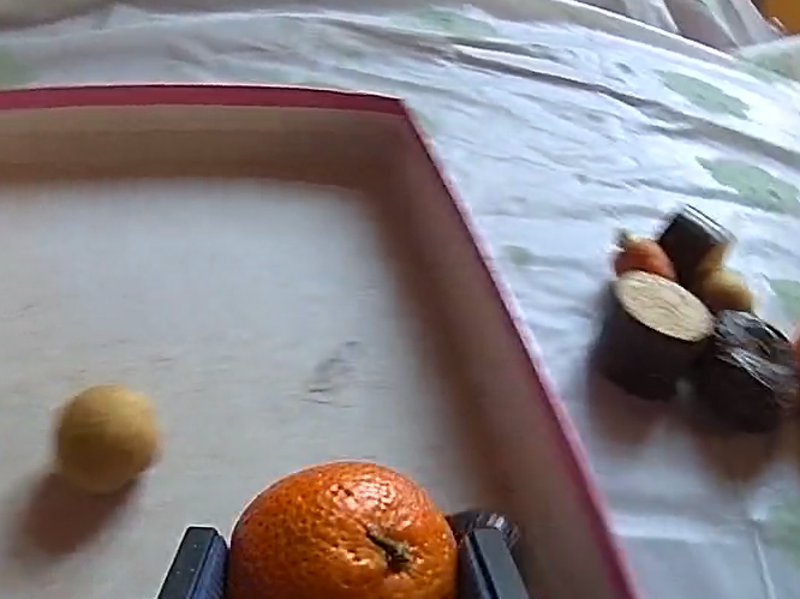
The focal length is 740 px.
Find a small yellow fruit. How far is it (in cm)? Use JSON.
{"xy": [106, 425], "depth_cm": 16.1}
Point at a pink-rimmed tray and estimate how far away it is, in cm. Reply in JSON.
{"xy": [273, 263], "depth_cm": 24.0}
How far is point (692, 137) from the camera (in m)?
0.36
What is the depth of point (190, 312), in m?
0.22
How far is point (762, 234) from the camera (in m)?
0.31
